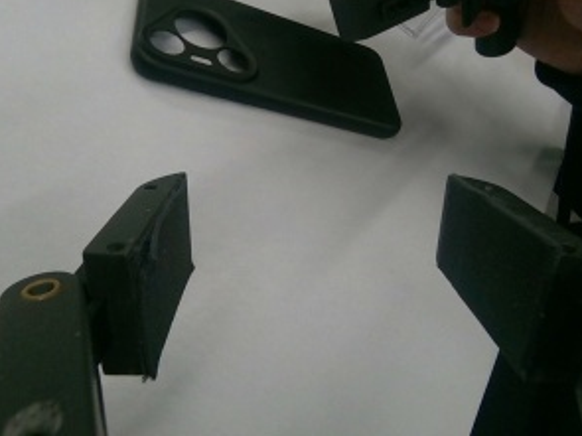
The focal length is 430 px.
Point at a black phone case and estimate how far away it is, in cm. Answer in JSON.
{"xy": [285, 68], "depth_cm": 25.0}
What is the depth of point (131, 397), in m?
0.14
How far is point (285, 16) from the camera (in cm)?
29.4
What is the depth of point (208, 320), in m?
0.17
